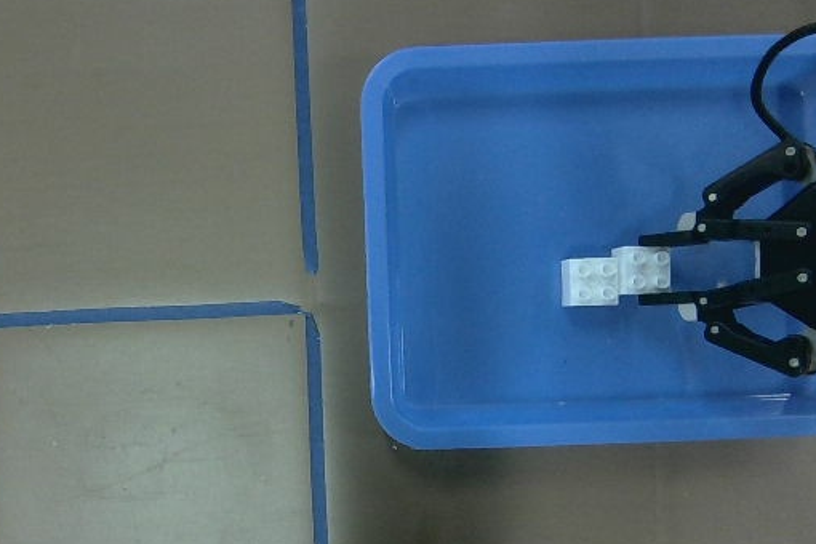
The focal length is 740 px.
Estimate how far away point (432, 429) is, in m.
0.493
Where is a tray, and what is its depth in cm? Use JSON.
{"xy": [378, 258], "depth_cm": 48.9}
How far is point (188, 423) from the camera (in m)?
0.527
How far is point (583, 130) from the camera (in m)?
0.516
